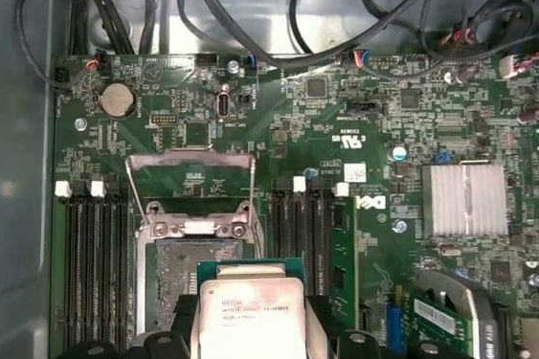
Must the finned silver heatsink go left or right to be in the horizontal centre of the picture?
Left
Is the finned silver heatsink wider than a width of 30 mm?
Yes
Judging by the photo, is the finned silver heatsink more to the left or more to the right than the green circuit board seen at (x=331, y=122)?
Right
In the camera image, is the finned silver heatsink up or down from the green circuit board seen at (x=331, y=122)?
Down
